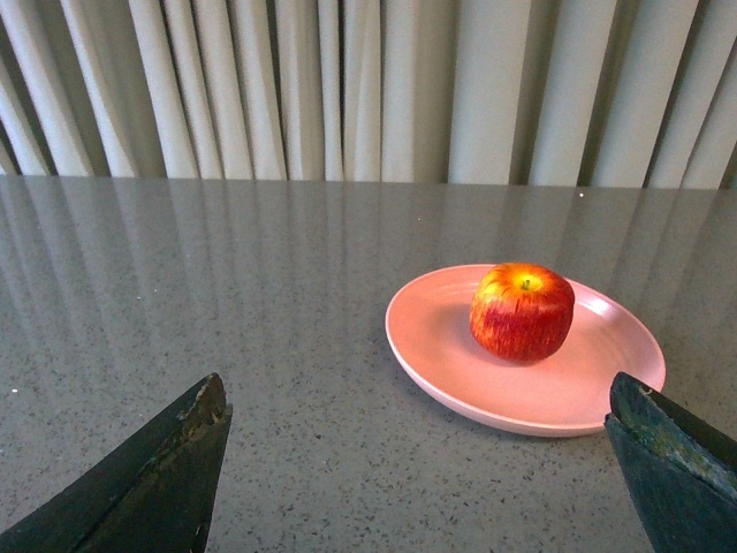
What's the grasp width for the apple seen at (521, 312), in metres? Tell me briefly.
In reality, the apple seen at (521, 312) is 0.068 m wide.

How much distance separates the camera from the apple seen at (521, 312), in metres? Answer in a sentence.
The apple seen at (521, 312) appears at a camera distance of 0.301 m.

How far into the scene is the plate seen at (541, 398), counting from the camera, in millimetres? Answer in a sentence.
The plate seen at (541, 398) has a depth from the camera of 310 mm.

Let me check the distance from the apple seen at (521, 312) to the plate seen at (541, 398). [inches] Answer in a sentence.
The straight-line distance between the apple seen at (521, 312) and the plate seen at (541, 398) is 2.4 in.

